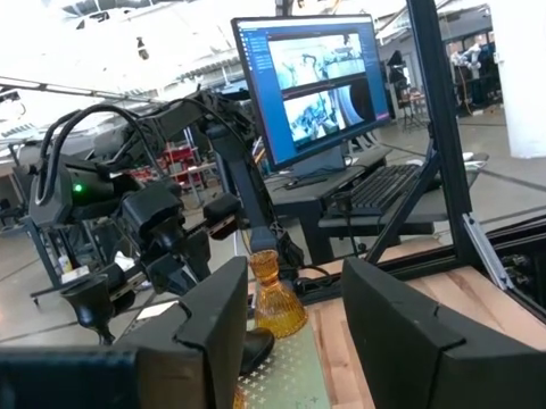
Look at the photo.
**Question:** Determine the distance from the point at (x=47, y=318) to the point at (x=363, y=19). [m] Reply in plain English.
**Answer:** 3.56 m

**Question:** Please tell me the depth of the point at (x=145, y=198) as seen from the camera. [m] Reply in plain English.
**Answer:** Roughly 0.39 m from the viewpoint.

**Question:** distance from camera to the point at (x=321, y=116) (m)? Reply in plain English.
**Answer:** 1.04 m.

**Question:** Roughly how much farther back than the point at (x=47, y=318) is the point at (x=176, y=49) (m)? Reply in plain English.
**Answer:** It's 1.15 m farther away.

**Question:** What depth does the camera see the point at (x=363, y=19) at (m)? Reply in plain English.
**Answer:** Around 1.18 m.

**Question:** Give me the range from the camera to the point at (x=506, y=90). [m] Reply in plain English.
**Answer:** Looks like 3.61 m.

